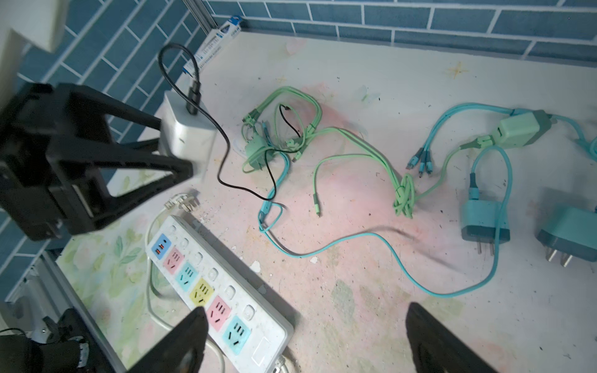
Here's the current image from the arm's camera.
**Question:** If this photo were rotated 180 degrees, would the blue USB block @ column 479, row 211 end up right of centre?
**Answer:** No.

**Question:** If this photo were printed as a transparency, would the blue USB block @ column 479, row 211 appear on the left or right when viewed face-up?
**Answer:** Right.

